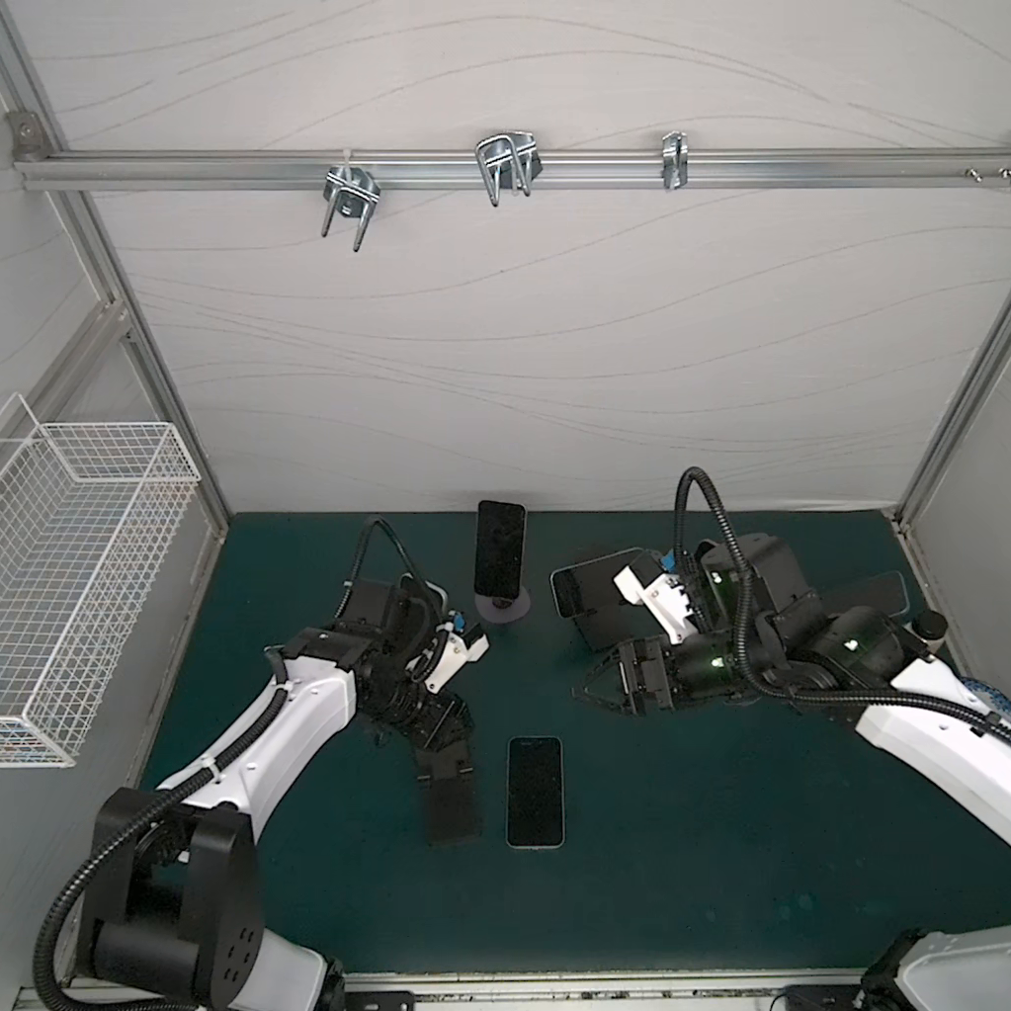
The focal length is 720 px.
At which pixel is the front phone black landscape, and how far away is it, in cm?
(537, 769), 93.7 cm
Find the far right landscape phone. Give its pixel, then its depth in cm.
(885, 595), 93.9 cm
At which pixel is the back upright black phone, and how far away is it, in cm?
(498, 566), 106.7 cm
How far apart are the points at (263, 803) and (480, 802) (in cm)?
46.0
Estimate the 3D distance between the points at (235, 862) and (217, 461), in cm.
89.5
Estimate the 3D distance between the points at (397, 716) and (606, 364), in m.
0.611
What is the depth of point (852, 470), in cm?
121.0
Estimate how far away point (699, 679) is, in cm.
61.9
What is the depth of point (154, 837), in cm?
47.3
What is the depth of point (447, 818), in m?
0.897
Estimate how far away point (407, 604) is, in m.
0.752
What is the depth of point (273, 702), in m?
0.544
